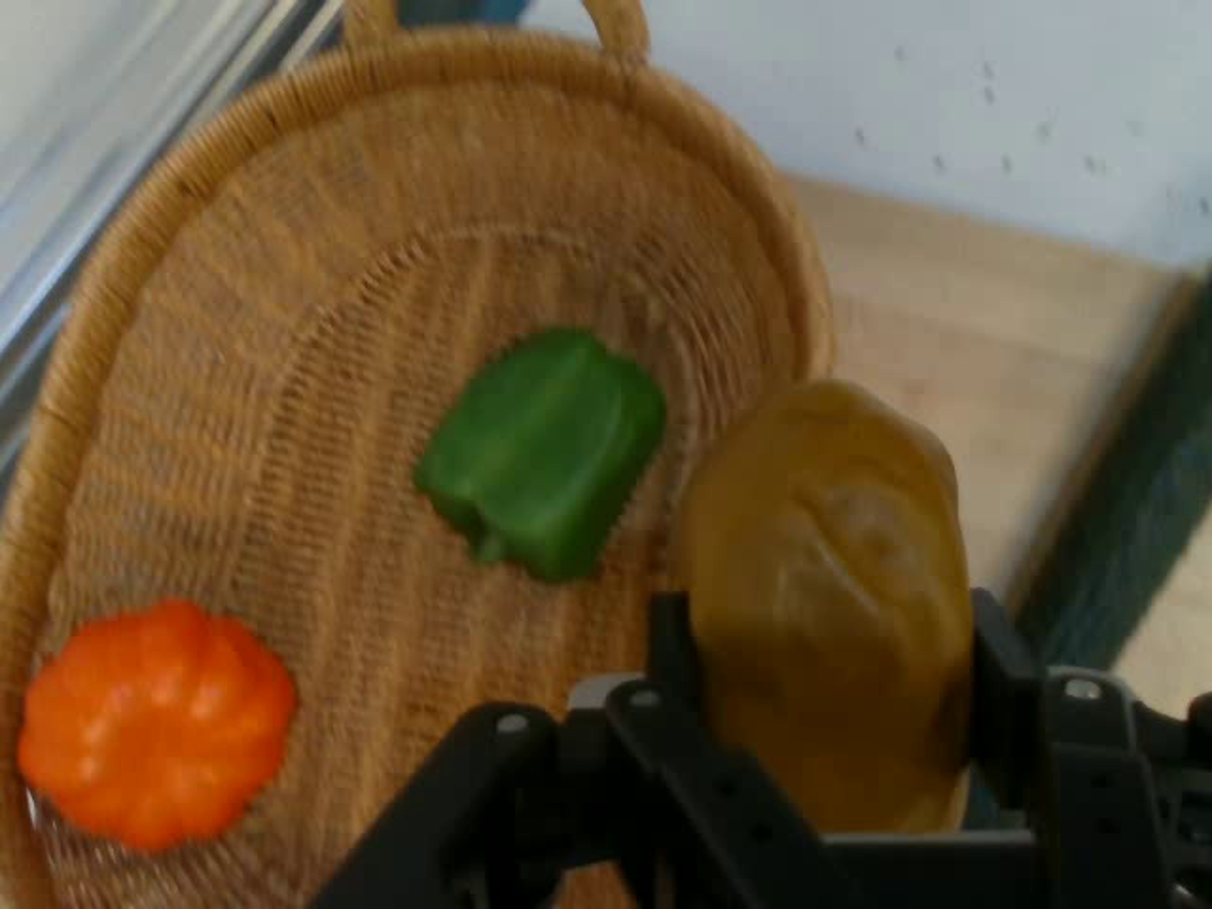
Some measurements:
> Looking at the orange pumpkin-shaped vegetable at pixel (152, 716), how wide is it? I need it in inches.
3.1 in.
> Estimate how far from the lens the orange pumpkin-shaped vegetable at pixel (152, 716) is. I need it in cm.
36.0 cm.
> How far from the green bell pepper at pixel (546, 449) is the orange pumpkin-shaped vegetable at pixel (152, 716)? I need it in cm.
14.8 cm.
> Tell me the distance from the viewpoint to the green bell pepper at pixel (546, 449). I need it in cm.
36.8 cm.
